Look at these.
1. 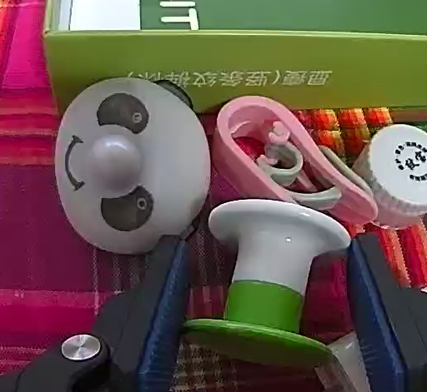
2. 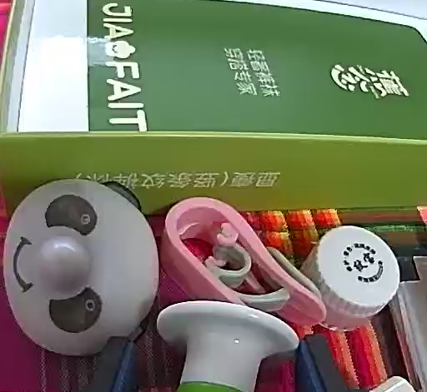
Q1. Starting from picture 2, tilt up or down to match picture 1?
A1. down

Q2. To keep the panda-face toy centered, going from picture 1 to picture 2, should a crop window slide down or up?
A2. down

